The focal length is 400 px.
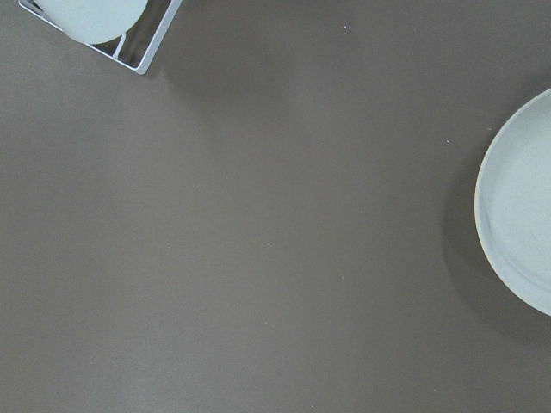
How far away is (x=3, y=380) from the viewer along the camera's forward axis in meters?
0.390

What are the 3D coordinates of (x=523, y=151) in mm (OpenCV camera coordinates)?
(210, -48, 338)

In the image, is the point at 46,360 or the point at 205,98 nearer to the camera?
the point at 205,98

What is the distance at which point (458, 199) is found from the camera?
34.8 centimetres

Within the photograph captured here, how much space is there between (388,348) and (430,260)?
0.087 m

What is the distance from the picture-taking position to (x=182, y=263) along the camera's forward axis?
37.0 cm

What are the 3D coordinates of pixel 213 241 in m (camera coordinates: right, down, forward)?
(-0.057, 0.030, 0.367)

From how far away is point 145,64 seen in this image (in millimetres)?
360

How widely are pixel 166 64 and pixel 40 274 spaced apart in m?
0.232

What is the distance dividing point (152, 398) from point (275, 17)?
1.208 ft

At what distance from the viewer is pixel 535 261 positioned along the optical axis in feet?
1.124

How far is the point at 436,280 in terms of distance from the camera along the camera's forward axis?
351 millimetres

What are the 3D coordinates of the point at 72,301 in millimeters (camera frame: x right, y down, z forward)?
(-193, 88, 381)

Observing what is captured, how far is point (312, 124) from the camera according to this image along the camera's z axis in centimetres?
35.5

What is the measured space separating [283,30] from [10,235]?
32.1 centimetres

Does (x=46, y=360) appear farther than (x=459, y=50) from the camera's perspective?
Yes

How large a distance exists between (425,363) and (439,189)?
0.506 feet

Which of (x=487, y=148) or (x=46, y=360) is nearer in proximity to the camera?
(x=487, y=148)

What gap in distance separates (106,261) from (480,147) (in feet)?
1.156

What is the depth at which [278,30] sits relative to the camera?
1.161 feet

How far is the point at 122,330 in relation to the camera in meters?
0.378
